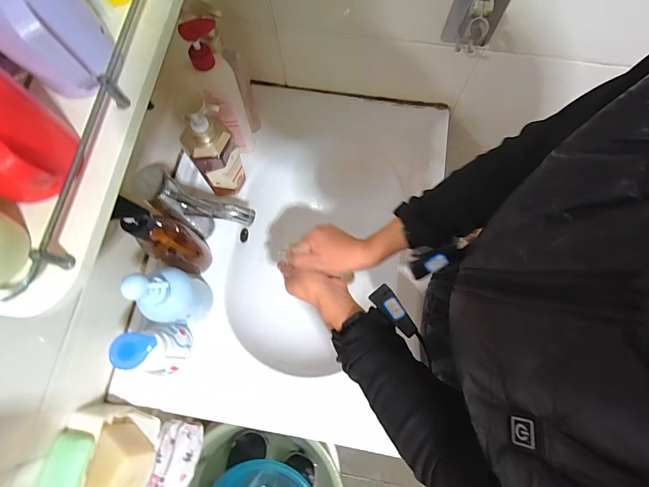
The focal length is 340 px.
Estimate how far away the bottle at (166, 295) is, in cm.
49.6
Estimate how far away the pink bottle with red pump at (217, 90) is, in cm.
54.6
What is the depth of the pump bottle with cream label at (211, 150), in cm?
54.0
